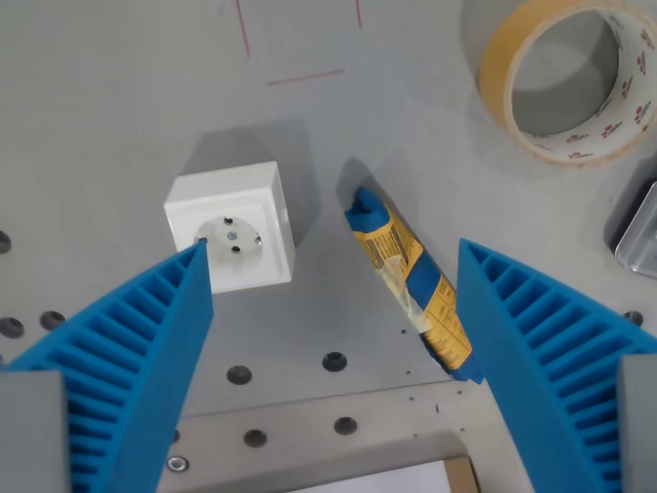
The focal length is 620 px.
* **depth at the surface at x=439, y=234:** 0.406 meters.
* **measured depth of the surface at x=333, y=175:** 0.385 meters.
* **spatial distance the surface at x=466, y=84 to the surface at x=563, y=247:** 0.130 meters.
* **distance camera to the surface at x=445, y=416:** 0.473 meters.
* **the surface at x=71, y=247 camera range:** 0.402 meters.
* **the surface at x=466, y=84 distance from viewpoint:** 0.363 meters.
